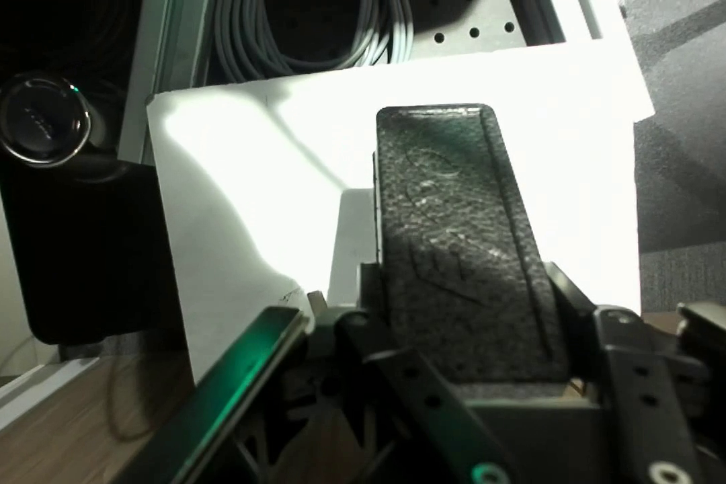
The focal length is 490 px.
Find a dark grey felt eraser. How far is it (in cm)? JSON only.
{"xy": [441, 181], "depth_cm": 16.6}
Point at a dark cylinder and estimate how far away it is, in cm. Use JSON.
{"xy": [43, 121], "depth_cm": 28.5}
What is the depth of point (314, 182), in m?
0.319
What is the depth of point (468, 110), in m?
0.187
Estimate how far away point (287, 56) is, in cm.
33.5
